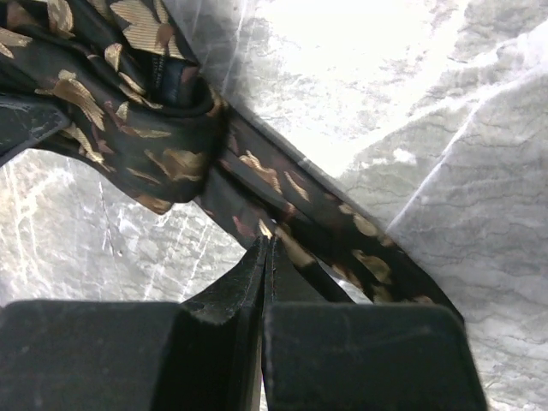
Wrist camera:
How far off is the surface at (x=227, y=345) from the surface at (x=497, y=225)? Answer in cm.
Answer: Close to 11 cm.
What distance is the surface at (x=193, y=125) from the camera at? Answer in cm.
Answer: It's roughly 14 cm from the lens.
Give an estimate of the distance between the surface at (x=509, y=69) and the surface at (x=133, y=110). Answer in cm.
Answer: Estimated: 13 cm.
